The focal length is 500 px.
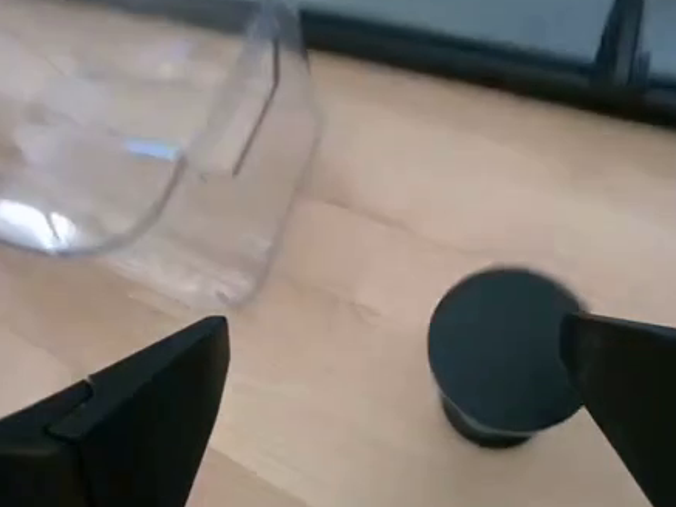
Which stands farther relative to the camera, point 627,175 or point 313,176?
point 313,176

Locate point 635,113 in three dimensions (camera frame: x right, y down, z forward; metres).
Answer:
(0.156, -0.073, 0.257)

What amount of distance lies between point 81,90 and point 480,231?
30.7 centimetres

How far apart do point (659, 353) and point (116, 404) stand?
81mm

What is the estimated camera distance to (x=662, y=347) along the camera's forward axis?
7.8cm

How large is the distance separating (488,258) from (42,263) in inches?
10.52

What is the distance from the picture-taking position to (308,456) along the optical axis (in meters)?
0.23

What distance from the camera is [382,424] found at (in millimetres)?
232

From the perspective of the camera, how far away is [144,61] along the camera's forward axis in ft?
1.22

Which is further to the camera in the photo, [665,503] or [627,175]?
[627,175]

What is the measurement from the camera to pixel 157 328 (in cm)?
27.9

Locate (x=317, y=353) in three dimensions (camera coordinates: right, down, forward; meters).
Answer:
(-0.010, 0.050, 0.253)

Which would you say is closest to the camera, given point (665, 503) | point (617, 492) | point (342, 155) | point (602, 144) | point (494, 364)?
point (665, 503)

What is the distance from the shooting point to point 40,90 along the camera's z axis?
1.261 feet

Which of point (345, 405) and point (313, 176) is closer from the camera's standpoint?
point (345, 405)

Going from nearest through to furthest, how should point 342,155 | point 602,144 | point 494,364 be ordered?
1. point 494,364
2. point 602,144
3. point 342,155

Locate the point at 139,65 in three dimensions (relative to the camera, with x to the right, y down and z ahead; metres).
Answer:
(-0.144, -0.137, 0.370)

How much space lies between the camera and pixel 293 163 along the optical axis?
30.4cm

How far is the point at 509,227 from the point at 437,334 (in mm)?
134

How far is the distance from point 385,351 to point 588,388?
0.15 metres

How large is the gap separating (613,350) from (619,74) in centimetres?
21.0

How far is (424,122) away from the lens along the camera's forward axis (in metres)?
0.29

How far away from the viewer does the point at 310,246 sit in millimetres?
278
